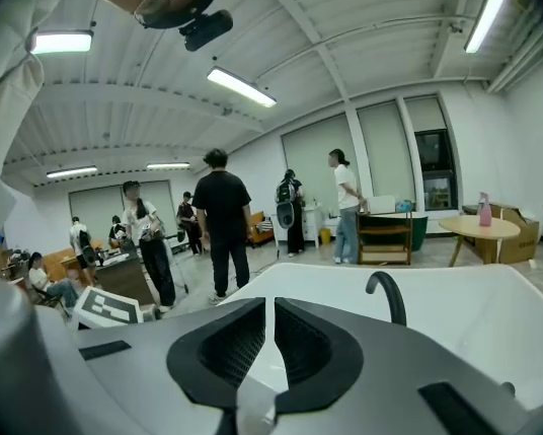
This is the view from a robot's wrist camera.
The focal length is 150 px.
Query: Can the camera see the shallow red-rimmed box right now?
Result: Nope.
Query: Of the point at 157,307 and the point at 189,95, which sits deeper in the scene?
Result: The point at 189,95.
Query: Locate the faucet with one point.
Result: 391,294
